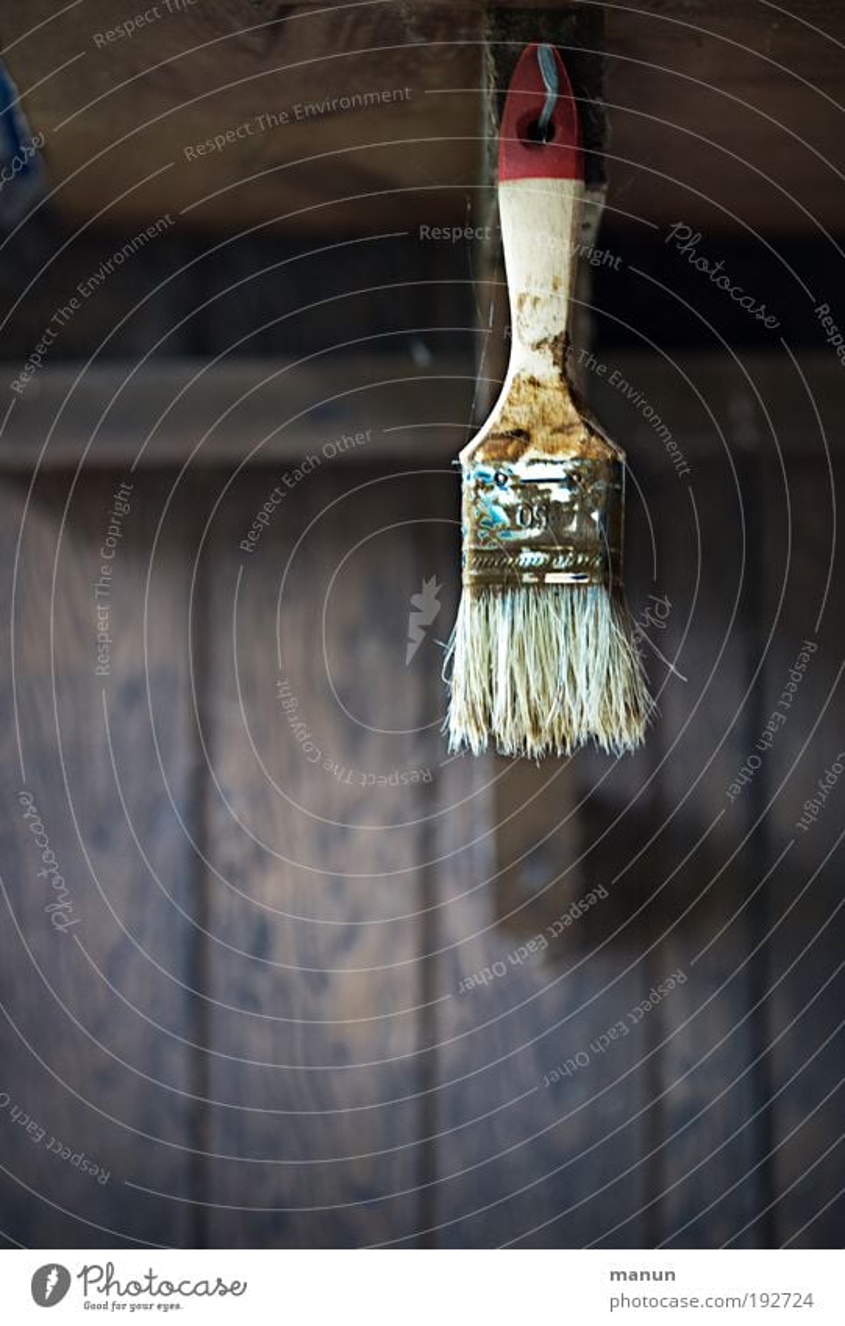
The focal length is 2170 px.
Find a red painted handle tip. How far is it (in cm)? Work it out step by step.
Location: (527, 125)
Edges: (533, 44), (542, 178)
Size in the image = √((542 - 533)² + (178 - 44)²) = 134 px
Real size ≈ 4.2 cm
Depth = focal length × real size / size in the image = 2170 × 4.2 / 134 = 68.0 cm
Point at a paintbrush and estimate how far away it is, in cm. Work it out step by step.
Location: (541, 483)
Edges: (541, 46), (547, 752)
Size in the image = √((547 - 541)² + (752 - 46)²) = 706 px
Real size ≈ 22.1 cm
Depth = focal length × real size / size in the image = 2170 × 22.1 / 706 = 67.9 cm
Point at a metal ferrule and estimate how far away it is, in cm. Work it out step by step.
Location: (542, 522)
Edges: (464, 531), (622, 511)
Size in the image = √((622 - 464)² + (531 - 511)²) = 159 px
Real size ≈ 5.0 cm
Depth = focal length × real size / size in the image = 2170 × 5.0 / 159 = 68.2 cm
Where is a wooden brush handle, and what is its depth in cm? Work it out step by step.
Location: (539, 214)
Edges: (536, 46), (539, 377)
Size in the image = √((539 - 536)² + (377 - 46)²) = 331 px
Real size ≈ 10.3 cm
Depth = focal length × real size / size in the image = 2170 × 10.3 / 331 = 67.5 cm
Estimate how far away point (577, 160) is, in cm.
67.7
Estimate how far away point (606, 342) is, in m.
0.730
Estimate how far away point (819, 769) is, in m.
0.729
